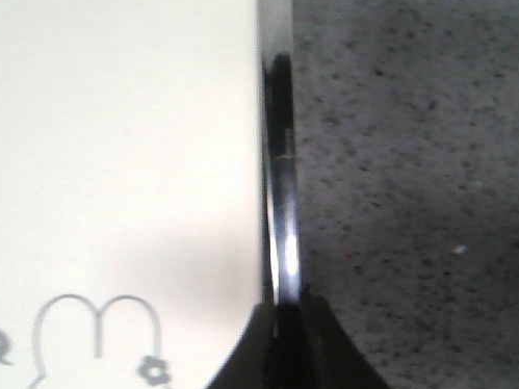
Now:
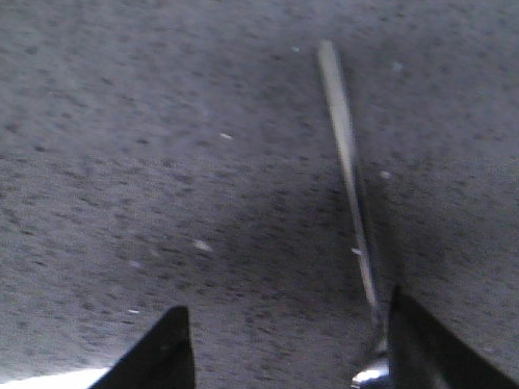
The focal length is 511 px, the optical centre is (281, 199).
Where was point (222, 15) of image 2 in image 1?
out of view
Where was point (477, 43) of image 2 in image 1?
out of view
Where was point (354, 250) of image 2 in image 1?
out of view
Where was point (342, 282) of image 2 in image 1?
out of view
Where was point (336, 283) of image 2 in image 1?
out of view
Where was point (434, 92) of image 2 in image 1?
out of view
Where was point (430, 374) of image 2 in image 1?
on the gripper
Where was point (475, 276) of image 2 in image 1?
out of view
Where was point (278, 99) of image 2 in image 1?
out of view
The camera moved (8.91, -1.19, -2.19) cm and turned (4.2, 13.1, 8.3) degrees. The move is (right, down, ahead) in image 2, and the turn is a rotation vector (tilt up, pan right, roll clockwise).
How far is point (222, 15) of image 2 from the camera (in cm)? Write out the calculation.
Match in image 1: out of view, so can't triangulate
Depth ≈ 22.8 cm
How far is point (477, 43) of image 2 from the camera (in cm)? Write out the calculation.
Match in image 1: out of view, so can't triangulate
Depth ≈ 24.5 cm
